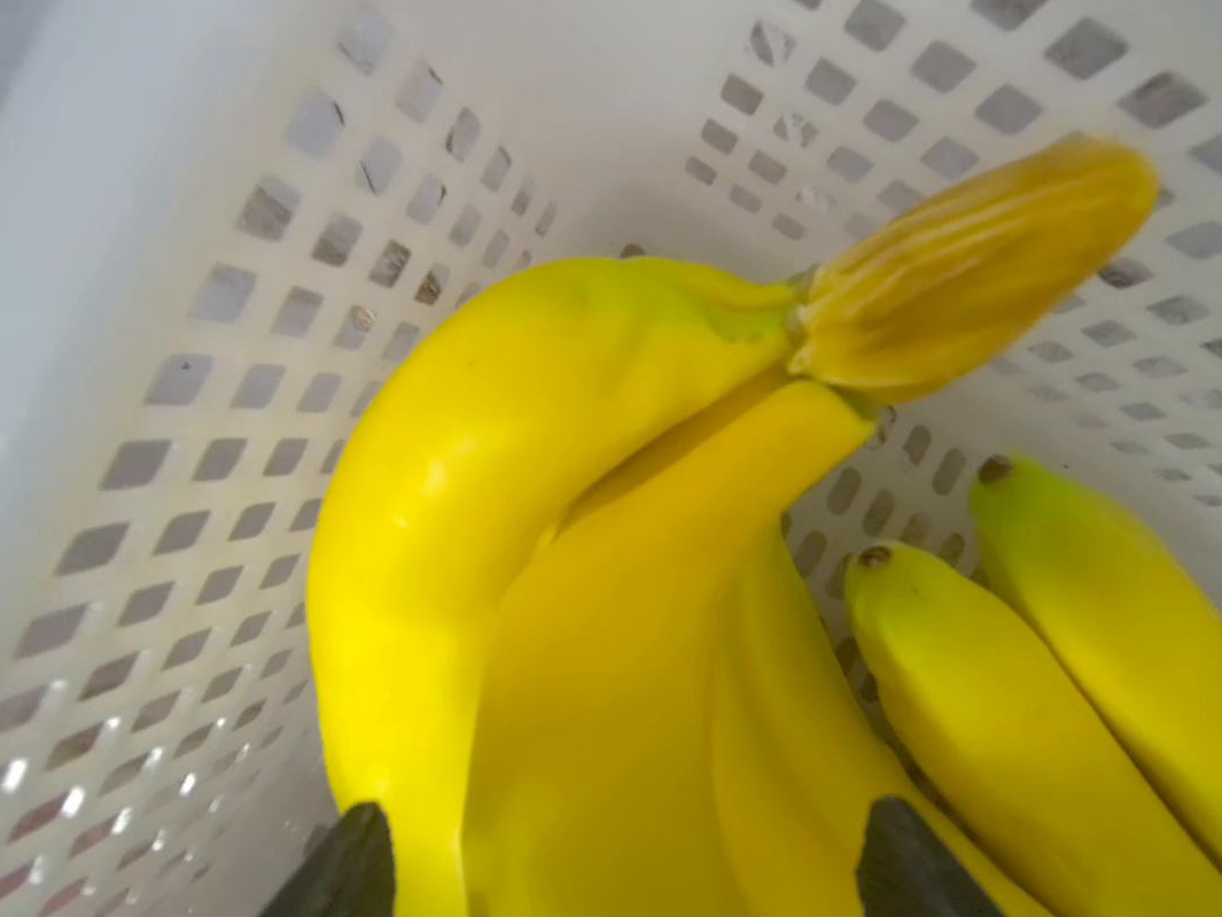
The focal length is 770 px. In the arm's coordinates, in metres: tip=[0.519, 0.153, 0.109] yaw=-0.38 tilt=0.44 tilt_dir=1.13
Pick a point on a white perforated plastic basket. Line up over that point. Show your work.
White perforated plastic basket: pixel (23, 315)
Spot straight below the gripper: (635, 842)
Offset right in the picture ≈ -0.058 m
Offset up in the picture ≈ 0.059 m
Picture right, in the arm's axes = (cos(yaw), sin(yaw)) = (cos(-0.38), sin(-0.38)) = (0.929, -0.371)
Picture up, in the arm's axes = (-sin(yaw), cos(yaw)) = (0.371, 0.929)
Move = offset right × picture right + offset up × picture up = -0.058 × (0.929, -0.371) + 0.059 × (0.371, 0.929) = (-0.032, 0.076) m
Target = tip + move = (0.519, 0.153) + (-0.032, 0.076) = (0.487, 0.229) m
Distance to move = √((-0.032)² + 0.076²) = 0.082 m
Lined up before the move (within 0.02 m)? 0.082 ≥ 0.02, so no
